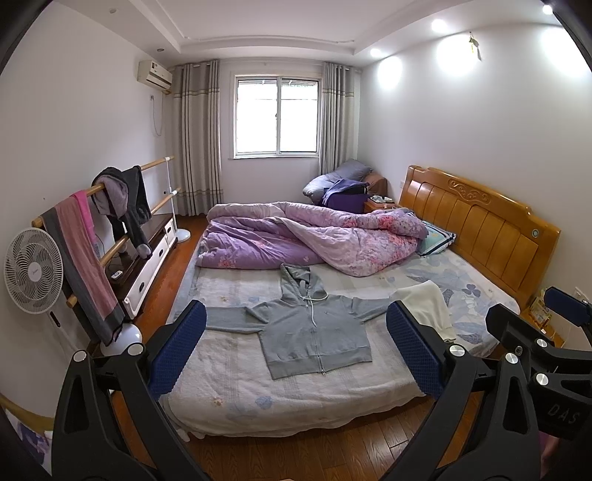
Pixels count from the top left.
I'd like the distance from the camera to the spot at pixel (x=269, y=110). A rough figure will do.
322 centimeters

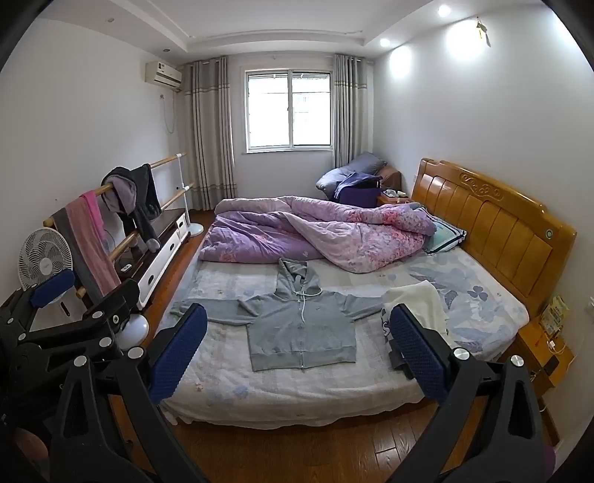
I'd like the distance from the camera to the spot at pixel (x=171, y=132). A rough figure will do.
277 centimeters

